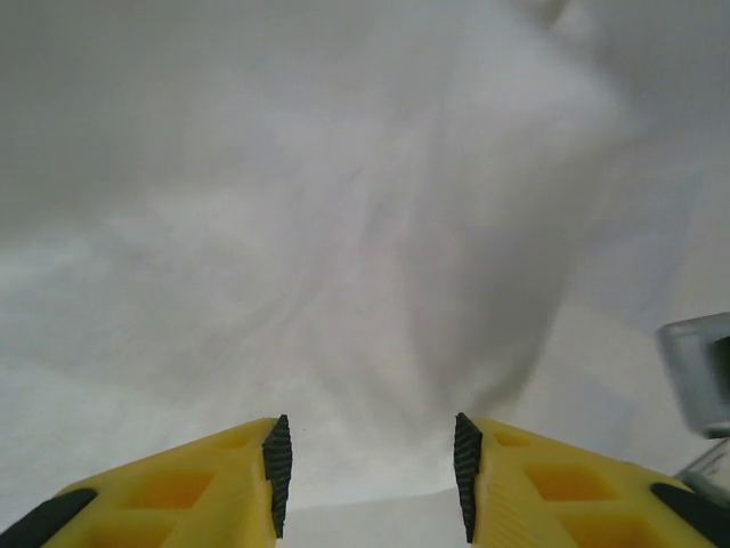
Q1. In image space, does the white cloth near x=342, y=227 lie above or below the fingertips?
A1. Above.

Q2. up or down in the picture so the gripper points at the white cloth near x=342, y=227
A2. Up.

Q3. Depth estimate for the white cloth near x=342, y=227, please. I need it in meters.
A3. Around 0.180m.

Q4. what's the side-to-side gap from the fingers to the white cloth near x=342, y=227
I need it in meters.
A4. 0.011m left.

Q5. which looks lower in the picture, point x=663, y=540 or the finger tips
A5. Point x=663, y=540.

